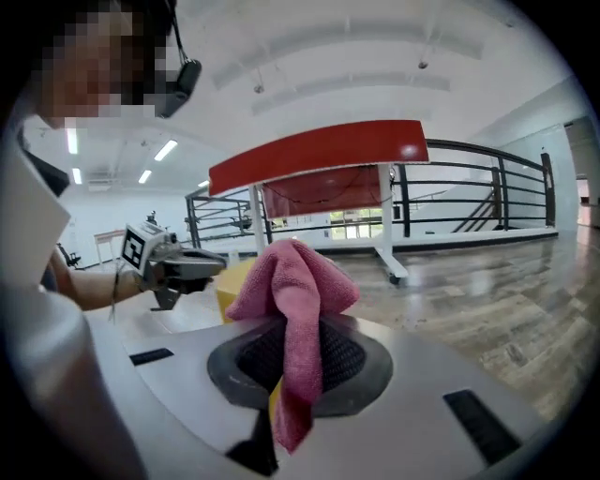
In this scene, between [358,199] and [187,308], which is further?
[358,199]

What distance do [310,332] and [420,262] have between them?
1.059 meters

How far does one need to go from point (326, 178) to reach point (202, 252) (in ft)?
3.536

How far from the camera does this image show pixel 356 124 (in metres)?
0.494

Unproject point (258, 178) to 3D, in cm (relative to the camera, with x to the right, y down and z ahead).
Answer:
(-22.6, -31.4, 66.2)

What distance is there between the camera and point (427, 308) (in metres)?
0.392

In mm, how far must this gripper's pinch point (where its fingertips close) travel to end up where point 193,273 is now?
195

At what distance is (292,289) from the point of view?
0.301 feet

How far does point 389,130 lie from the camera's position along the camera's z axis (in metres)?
0.457

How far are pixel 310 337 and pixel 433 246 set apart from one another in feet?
4.604

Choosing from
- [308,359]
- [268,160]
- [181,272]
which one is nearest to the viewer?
[308,359]

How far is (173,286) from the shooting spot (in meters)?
0.200

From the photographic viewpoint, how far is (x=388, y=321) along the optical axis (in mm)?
395

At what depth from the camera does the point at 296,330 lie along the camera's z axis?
82 mm

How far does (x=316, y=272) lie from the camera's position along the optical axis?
10.0 cm

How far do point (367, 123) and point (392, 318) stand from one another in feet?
2.560

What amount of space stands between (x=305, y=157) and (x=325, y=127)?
0.569 feet

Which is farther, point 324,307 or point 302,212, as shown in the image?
point 302,212

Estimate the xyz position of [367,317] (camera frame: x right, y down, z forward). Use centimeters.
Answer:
(22.7, 26.8, 43.7)

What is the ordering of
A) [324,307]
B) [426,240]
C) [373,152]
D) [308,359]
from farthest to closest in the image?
[426,240] > [373,152] > [324,307] > [308,359]

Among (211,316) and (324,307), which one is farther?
(211,316)

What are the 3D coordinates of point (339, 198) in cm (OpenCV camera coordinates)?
(29.0, -33.8, 107.8)

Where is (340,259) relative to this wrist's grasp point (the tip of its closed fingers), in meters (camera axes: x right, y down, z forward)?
(0.307, 0.094, 1.001)

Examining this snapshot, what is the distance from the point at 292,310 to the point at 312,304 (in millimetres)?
14

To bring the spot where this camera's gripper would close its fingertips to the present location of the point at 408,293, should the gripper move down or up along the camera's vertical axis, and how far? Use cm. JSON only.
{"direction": "down", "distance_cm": 17.8}

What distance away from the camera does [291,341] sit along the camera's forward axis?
8.1 centimetres

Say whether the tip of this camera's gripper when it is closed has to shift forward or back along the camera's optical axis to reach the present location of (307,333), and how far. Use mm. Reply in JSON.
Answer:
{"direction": "back", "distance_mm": 25}
